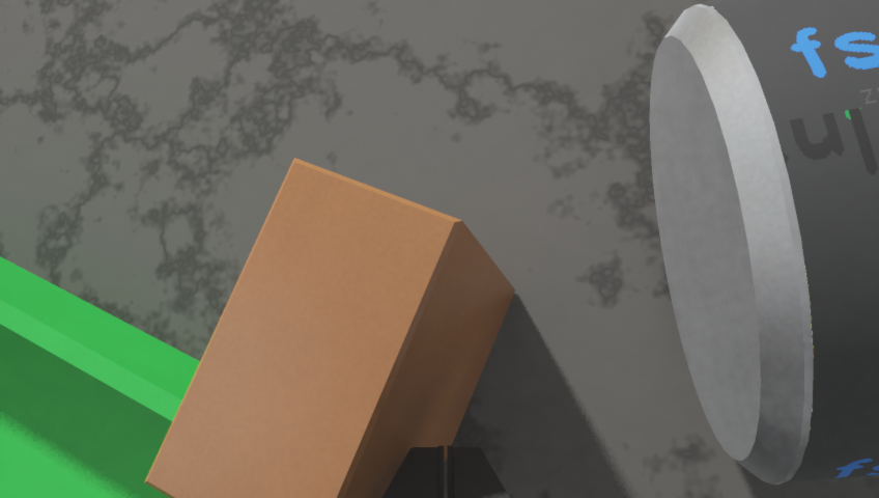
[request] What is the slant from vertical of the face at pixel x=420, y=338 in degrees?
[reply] 0
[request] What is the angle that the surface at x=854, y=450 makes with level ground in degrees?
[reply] 57
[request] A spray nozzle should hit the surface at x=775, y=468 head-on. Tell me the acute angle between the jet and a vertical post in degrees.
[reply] 75
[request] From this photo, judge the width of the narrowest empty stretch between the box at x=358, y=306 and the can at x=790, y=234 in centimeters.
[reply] 3.8
